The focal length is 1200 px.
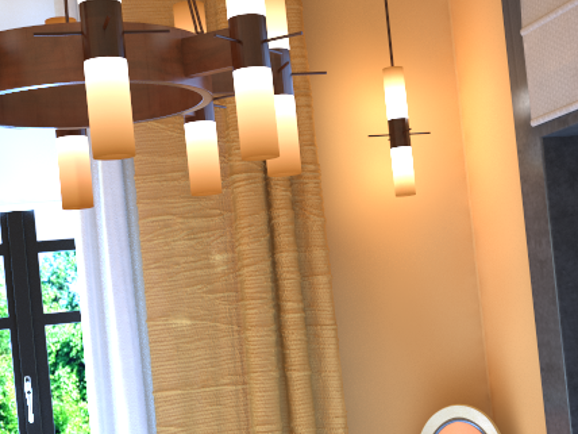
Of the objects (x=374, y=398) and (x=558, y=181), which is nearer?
(x=558, y=181)

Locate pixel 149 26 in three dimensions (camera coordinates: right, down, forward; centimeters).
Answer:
(-31, -43, 274)

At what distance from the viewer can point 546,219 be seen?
445cm

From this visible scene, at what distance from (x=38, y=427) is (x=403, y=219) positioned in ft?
5.72

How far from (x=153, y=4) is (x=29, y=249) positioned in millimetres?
1119

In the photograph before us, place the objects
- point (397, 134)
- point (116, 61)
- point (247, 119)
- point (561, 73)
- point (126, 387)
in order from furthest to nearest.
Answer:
1. point (397, 134)
2. point (126, 387)
3. point (561, 73)
4. point (247, 119)
5. point (116, 61)

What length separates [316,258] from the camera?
4836 millimetres

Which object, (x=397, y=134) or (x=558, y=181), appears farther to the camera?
(x=397, y=134)

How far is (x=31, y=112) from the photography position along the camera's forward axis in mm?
3190

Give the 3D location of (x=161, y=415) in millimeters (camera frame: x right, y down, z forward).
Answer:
(-495, 774, 4681)

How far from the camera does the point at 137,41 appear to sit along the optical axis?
272 cm

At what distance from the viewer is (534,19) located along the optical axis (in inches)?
174

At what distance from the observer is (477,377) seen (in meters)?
5.16

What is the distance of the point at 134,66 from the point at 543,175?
2.18 metres

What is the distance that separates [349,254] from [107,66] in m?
2.72

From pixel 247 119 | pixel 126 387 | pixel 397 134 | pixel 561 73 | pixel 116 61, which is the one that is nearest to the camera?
pixel 116 61

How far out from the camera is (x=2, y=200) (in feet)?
16.3

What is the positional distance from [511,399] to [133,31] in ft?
9.74

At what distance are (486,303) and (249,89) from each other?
2.71 meters

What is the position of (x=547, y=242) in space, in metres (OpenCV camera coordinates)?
(0.97, 0.10, 4.45)

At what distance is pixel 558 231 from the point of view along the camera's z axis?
4.43m

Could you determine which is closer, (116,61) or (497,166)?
(116,61)

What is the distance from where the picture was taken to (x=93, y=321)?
4693mm
